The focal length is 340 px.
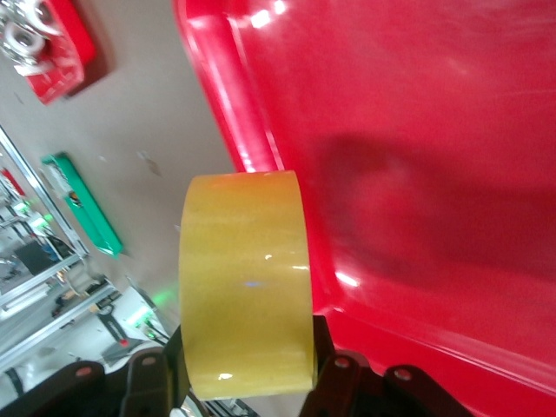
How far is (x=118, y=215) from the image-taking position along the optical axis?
0.793 m

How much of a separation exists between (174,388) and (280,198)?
0.262 ft

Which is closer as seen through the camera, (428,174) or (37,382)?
(428,174)

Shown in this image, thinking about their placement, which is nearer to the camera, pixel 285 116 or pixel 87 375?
pixel 87 375

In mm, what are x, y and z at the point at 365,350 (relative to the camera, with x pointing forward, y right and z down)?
(297, 75, 125)

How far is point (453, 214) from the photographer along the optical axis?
0.633ft

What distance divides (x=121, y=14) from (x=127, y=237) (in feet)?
2.100

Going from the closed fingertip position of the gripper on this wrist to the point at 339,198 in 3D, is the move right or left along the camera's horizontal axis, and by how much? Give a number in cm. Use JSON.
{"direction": "right", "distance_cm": 5.5}

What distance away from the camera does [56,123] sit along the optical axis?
753 millimetres

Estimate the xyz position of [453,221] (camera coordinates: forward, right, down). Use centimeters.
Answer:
(19.5, 10.1, 0.7)

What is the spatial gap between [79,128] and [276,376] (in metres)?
0.680

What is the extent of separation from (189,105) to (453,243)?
262mm

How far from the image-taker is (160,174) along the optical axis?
0.478 metres

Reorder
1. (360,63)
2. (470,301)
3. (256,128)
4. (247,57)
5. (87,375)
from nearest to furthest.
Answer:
1. (87,375)
2. (360,63)
3. (470,301)
4. (247,57)
5. (256,128)

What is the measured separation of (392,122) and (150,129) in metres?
0.327

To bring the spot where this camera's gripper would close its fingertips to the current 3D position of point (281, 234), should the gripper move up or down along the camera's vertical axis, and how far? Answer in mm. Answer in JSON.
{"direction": "up", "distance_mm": 51}

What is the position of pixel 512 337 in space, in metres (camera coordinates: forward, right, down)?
(0.209, 0.146, 0.080)

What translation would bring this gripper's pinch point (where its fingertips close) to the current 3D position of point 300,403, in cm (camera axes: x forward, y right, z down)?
(43.1, 4.6, 28.5)

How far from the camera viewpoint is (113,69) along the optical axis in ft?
1.326

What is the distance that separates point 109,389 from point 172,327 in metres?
1.098

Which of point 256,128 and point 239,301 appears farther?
point 256,128

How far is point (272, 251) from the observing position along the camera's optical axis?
0.402ft

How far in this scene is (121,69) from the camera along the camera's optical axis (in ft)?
1.278

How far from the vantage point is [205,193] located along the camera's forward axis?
0.462ft

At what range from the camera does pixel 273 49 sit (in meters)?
0.221

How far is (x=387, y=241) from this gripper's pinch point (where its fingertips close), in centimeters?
12.2

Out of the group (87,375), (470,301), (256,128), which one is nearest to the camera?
(87,375)
